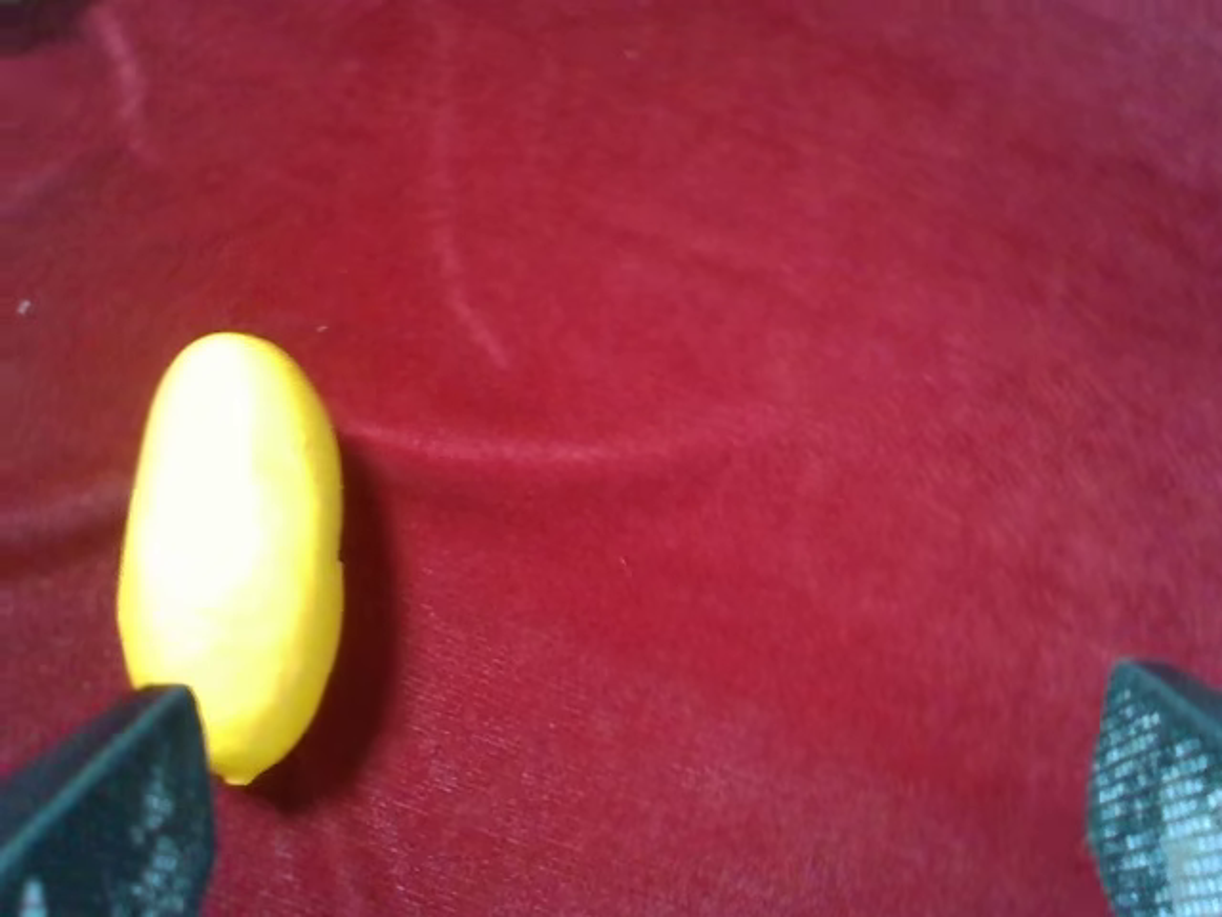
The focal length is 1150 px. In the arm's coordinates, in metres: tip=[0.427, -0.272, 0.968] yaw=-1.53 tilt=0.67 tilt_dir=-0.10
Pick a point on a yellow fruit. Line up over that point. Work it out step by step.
Yellow fruit: at (235, 545)
Where the gripper would land: (534, 775)
Offset right in the image ≈ -0.082 m
Offset up in the image ≈ 0.057 m
Image right, in the arm's axes = (cos(yaw), sin(yaw)) = (cos(-1.53), sin(-1.53)) = (0.041, -0.999)
Image up, in the arm's axes = (-sin(yaw), cos(yaw)) = (0.999, 0.041)
Move = offset right × image right + offset up × image up = -0.082 × (0.041, -0.999) + 0.057 × (0.999, 0.041) = (0.054, 0.084) m
Goal = tip + move = (0.427, -0.272) + (0.054, 0.084) = (0.481, -0.188) m
Length of the move = √(0.054² + 0.084²) = 0.100 m
Lined up before moving (within 0.02 m)? 0.100 ≥ 0.02, so no
